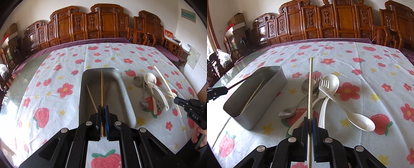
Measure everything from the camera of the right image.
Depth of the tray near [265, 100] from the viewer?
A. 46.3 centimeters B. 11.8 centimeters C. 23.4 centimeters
C
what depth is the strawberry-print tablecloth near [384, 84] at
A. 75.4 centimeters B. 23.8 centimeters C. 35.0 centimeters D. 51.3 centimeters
B
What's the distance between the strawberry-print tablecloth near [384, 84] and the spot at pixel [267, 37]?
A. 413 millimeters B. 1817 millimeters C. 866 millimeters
B
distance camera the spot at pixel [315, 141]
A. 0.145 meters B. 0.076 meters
B
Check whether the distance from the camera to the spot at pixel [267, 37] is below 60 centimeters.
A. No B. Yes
A
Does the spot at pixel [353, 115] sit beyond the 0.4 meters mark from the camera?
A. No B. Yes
A
